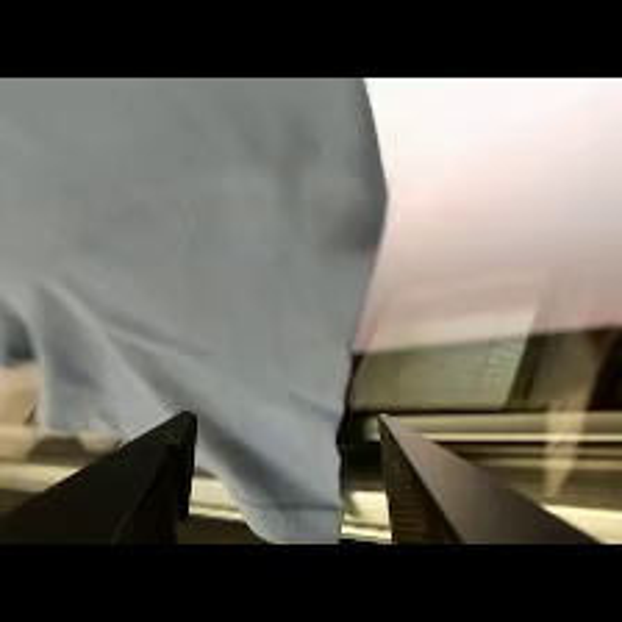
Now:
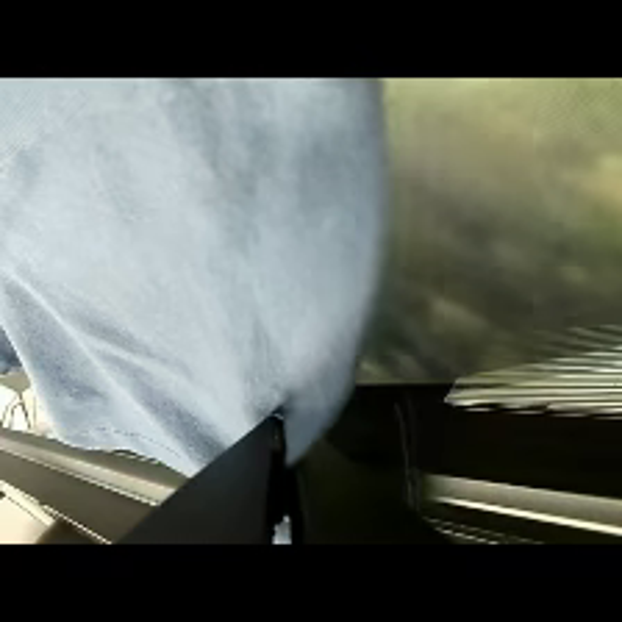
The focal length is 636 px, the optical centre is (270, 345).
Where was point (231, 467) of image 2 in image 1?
on the gripper
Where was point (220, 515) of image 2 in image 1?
on the gripper
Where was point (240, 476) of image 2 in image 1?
on the gripper
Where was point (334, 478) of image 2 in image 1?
on the gripper
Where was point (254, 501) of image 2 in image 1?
on the gripper
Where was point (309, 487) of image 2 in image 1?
on the gripper
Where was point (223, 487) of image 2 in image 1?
on the gripper
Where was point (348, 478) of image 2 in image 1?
on the gripper
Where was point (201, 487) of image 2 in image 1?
on the gripper
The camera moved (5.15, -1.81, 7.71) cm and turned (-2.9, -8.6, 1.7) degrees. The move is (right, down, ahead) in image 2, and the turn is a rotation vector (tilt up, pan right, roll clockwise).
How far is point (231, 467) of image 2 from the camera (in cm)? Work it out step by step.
Match in image 1: it moves with the camera, so can't triangulate
Depth by eye ≈ 12.7 cm
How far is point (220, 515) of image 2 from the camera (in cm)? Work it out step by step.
Match in image 1: it moves with the camera, so can't triangulate
Depth by eye ≈ 10.7 cm
